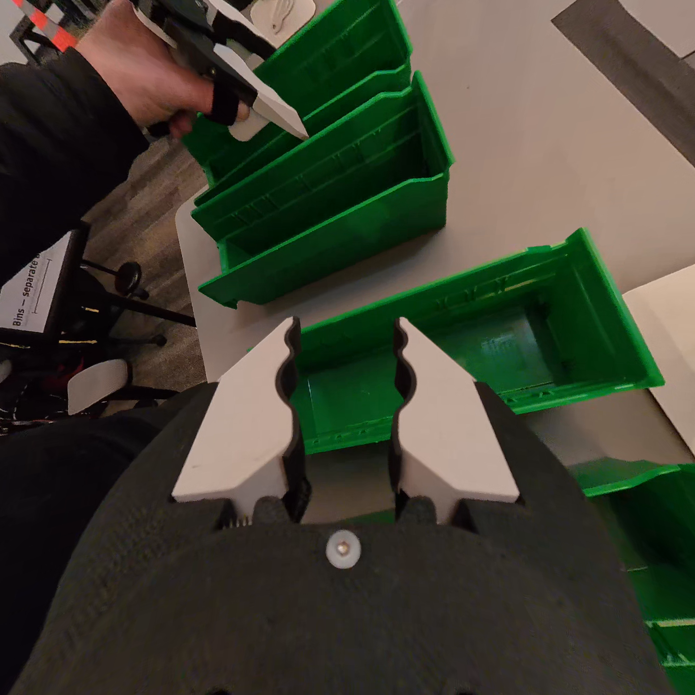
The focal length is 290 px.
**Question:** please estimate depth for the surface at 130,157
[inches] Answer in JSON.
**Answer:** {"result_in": 10.8}

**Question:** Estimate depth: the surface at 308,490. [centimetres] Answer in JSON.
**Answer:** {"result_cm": 33.8}

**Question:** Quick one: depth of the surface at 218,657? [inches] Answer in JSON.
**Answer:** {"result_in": 1.5}

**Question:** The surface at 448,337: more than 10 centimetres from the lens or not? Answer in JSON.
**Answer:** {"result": true}

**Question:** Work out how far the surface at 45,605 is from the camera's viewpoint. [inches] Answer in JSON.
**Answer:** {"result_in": 8.7}

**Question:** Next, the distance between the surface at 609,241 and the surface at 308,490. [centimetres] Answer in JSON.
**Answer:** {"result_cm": 39.4}

